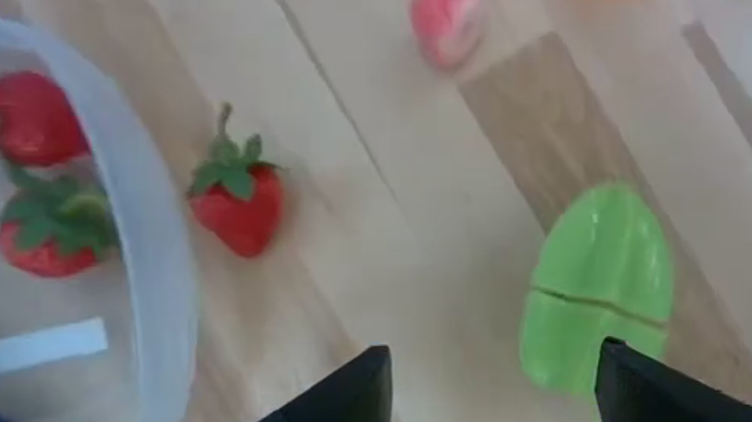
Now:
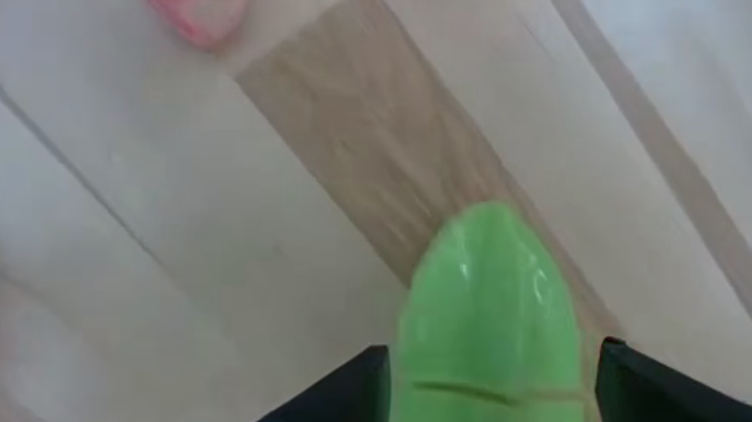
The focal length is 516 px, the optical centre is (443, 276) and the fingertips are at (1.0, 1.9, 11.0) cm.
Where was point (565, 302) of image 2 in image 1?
[661, 251]
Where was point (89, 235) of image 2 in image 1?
[357, 170]
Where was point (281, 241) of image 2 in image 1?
[467, 192]
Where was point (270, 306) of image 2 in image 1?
[452, 233]
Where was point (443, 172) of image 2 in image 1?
[586, 158]
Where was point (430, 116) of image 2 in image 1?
[583, 120]
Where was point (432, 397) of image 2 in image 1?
[550, 300]
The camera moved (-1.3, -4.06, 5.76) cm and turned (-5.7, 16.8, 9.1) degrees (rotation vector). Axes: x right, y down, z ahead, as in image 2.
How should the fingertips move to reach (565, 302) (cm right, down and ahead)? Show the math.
Match in image 1: (661, 251)
Lens distortion: small
Without the rotation = (661, 251) rotated by (5.7, -16.8, -9.1) degrees = (490, 182)
Shift in y = 182 - 302 = -120 px
Pixels from centre = 182 - 276 = -94 px
Depth = (focal length * move down - pixels from centre * move ahead) / shift = (516 * (-4.06) - (-94) * 5.76) / (-120) = (-2094.96 - (-541.44)) / (-120) = -1553.52 / (-120) = 12.9 cm
Right of the camera = (x - centre x) * depth / focal length = (565 - 443) * 12.9 / 516 = 3.0 cm
Down from the camera = (y - centre y) * depth / focal length = (302 - 276) * 12.9 / 516 = 0.7 cm
From the fingertips = (right, down, depth) - fingertips = (3.0, 0.7, 12.9) - (1.0, 1.9, 11.0) = (2.0, -1.2, 1.9) cm
Between the fingers? no
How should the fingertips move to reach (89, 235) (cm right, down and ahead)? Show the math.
Match in image 1: (357, 170)
Lens distortion: small
Without the rotation = (357, 170) rotated by (5.7, -16.8, -9.1) degrees = (161, 131)
Shift in y = 131 - 235 = -104 px
Pixels from centre = 131 - 276 = -145 px
Depth = (focal length * move down - pixels from centre * move ahead) / shift = (516 * (-4.06) - (-145) * 5.76) / (-104) = (-2094.96 - (-835.2)) / (-104) = -1259.76 / (-104) = 12.1 cm
Right of the camera = (x - centre x) * depth / focal length = (89 - 443) * 12.1 / 516 = -8.3 cm
Down from the camera = (y - centre y) * depth / focal length = (235 - 276) * 12.1 / 516 = -1.0 cm
From the fingertips = (right, down, depth) - fingertips = (-8.3, -1.0, 12.1) - (1.0, 1.9, 11.0) = (-9.3, -2.9, 1.1) cm
Between the fingers? no
